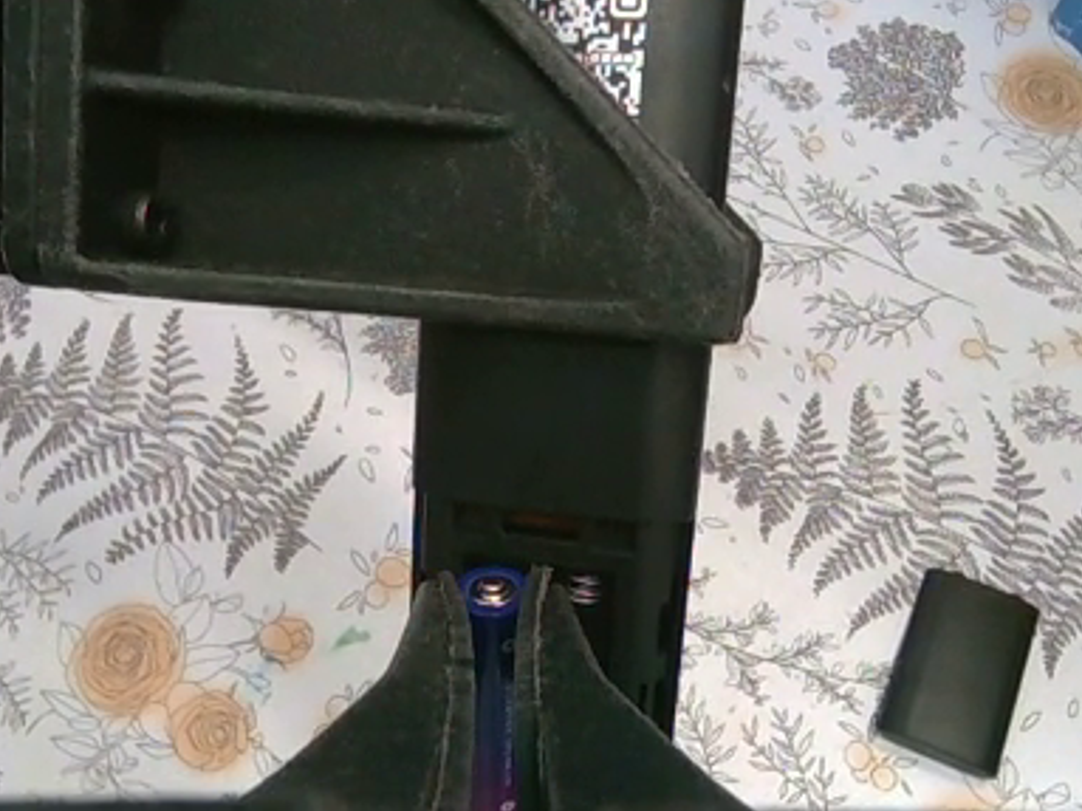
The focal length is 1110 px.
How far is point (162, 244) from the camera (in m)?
0.137
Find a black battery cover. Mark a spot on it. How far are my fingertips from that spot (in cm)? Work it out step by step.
Where the fingertips would meet: pixel (502, 610), depth ≈ 14.9 cm
Black battery cover: pixel (953, 671), depth ≈ 36.6 cm
Ahead = object depth − fingertip depth = 36.6 − 14.9 = 21.7 cm
Right of the fingertips ≈ 14.7 cm
Down from the fingertips ≈ 4.8 cm
Distance = √(ahead² + right² + down²) = √(21.7² + 14.7² + 4.8²) = 26.6 cm
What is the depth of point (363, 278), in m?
0.136
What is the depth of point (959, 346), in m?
0.417
